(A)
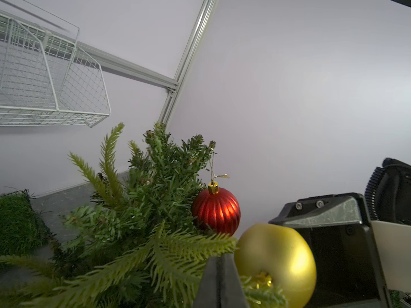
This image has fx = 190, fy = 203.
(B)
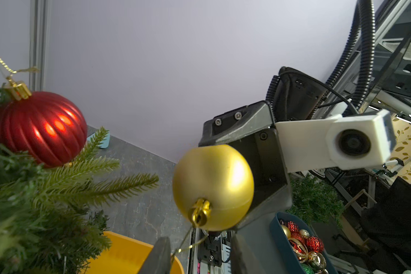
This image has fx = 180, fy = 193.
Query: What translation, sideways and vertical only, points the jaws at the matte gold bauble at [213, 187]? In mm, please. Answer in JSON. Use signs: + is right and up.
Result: {"right_mm": 9, "up_mm": 23}
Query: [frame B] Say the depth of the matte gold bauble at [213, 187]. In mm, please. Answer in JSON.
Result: {"value_mm": 100}
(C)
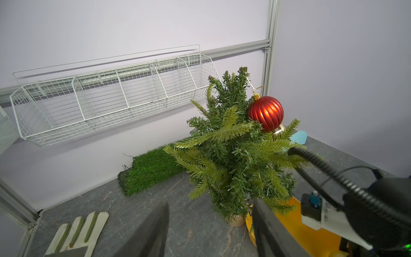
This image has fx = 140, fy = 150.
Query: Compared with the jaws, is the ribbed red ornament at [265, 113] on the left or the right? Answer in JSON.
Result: {"value": "right"}
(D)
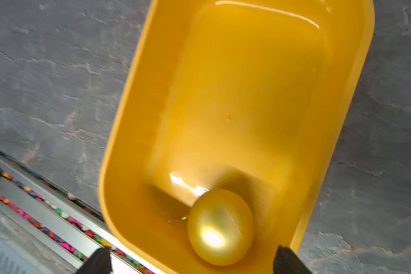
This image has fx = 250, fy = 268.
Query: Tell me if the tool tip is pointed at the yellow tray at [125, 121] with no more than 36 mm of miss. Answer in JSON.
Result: {"value": false}
